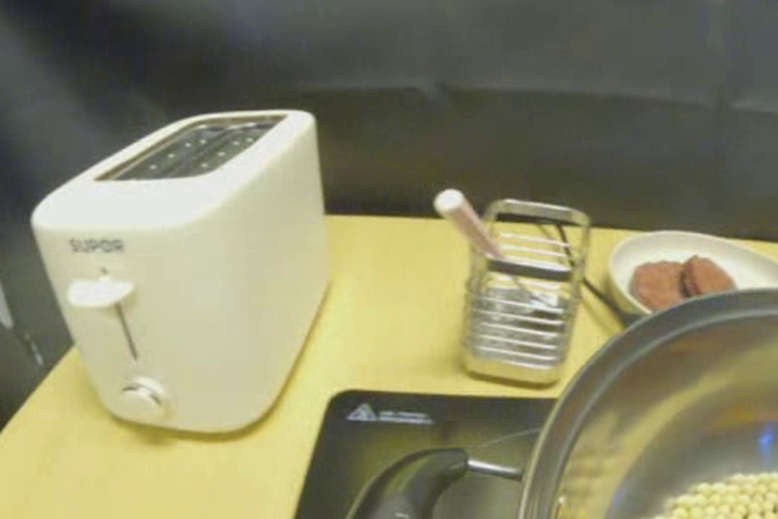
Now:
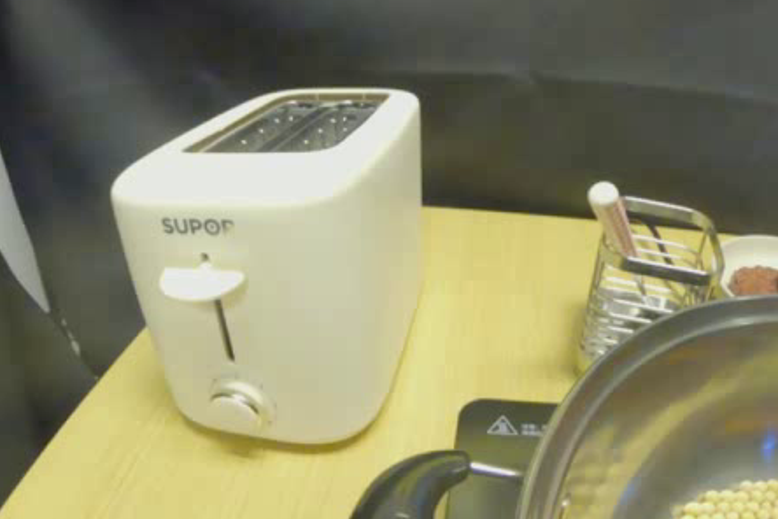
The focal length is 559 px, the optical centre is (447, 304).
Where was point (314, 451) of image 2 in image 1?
[215, 439]
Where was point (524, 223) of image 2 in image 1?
[436, 227]
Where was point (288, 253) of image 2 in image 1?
[171, 265]
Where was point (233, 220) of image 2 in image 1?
[123, 239]
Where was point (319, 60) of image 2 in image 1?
[240, 80]
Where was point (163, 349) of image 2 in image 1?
[84, 351]
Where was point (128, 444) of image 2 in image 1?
[61, 437]
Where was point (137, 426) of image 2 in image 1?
[69, 421]
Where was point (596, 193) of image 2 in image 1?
[442, 200]
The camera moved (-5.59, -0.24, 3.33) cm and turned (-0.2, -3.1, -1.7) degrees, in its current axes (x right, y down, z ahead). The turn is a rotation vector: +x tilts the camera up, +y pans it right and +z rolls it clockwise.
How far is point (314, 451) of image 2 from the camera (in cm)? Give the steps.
Match in image 1: (215, 439)
Lens distortion: too large to triangulate
Estimated depth ≈ 30.6 cm
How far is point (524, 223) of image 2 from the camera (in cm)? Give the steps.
Match in image 1: (436, 227)
Lens distortion: too large to triangulate
Estimated depth ≈ 56.5 cm
